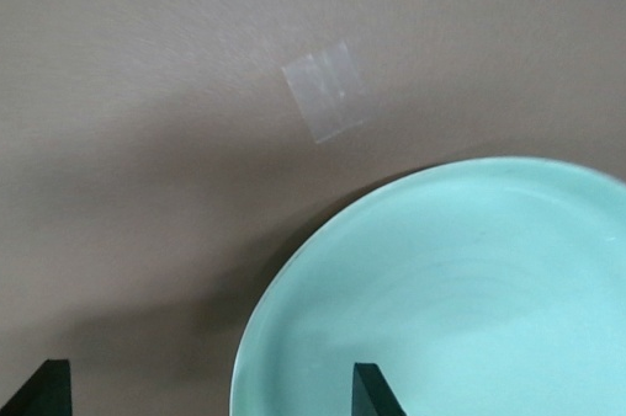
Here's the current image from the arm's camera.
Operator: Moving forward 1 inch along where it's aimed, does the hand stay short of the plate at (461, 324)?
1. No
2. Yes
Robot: 1
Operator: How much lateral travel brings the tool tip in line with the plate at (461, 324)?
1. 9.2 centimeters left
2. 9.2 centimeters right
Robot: 2
